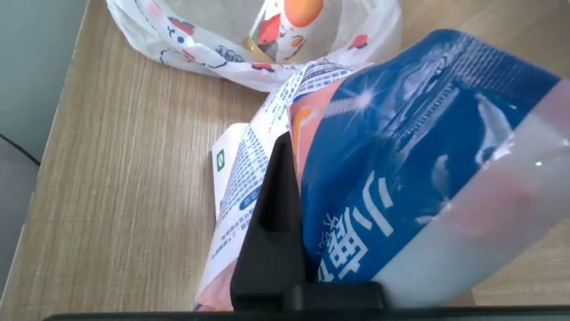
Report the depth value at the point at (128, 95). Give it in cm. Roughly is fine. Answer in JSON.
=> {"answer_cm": 27}
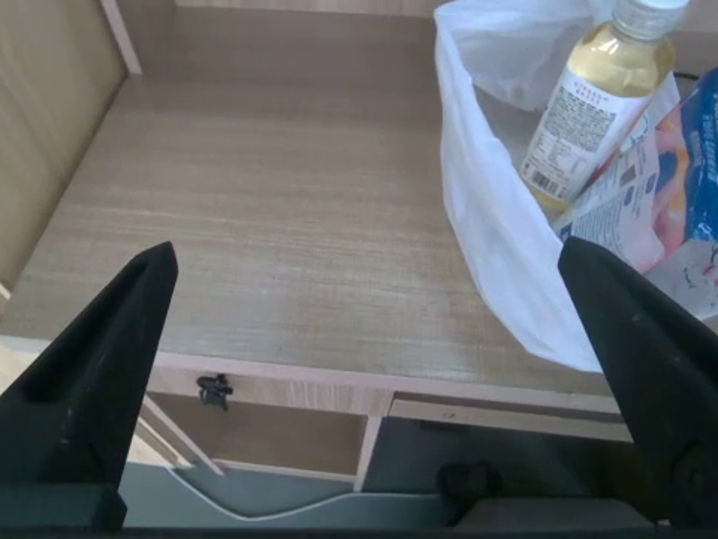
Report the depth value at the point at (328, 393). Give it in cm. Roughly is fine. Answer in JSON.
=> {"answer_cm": 45}
